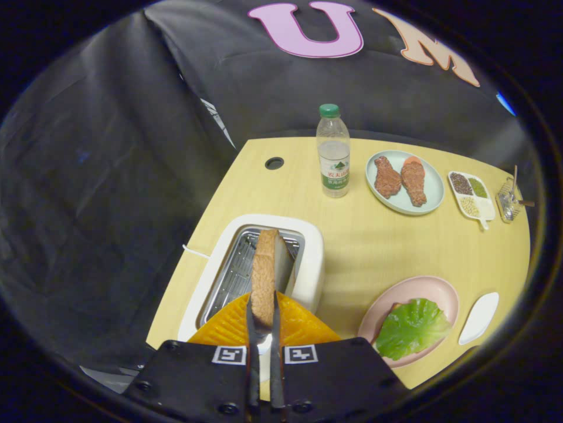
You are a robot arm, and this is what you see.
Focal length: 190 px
Hey, which is nearer the camera, the spot at (149,273) or the white toaster at pixel (313,258)? Answer in a sentence.
The spot at (149,273) and the white toaster at pixel (313,258) differ in depth, and the closer of them is the white toaster at pixel (313,258).

What's the depth of the spot at (328,155) in this frame in centimeters? Answer in a sentence.
From the lens, the spot at (328,155) is about 31.8 cm away.

Is it the spot at (403,252) or the spot at (148,144) that's farther from the camera? Answer in a sentence.
As for the spot at (403,252) and the spot at (148,144), the farther away is the spot at (148,144).

Depth of the spot at (294,90) minus depth of the spot at (287,235) in centimeters? Answer in a sentence.
From the viewpoint, the spot at (294,90) is farther than the spot at (287,235) by approximately 29.8 cm.

What distance separates the spot at (329,233) from the camera in centimeters? Answer in a sentence.
The estimated depth of the spot at (329,233) from the camera is 37.1 cm.

Report the point-to-point distance between the white toaster at pixel (313,258) and the spot at (287,235). Give it in centimeters. Answer in a sentence.
The straight-line distance between the white toaster at pixel (313,258) and the spot at (287,235) is 4.0 cm.

How far off is the spot at (148,144) from the spot at (328,155) in centimeters? Answer in a sentence.
The real-world distance between the spot at (328,155) and the spot at (148,144) is approximately 49.1 cm.

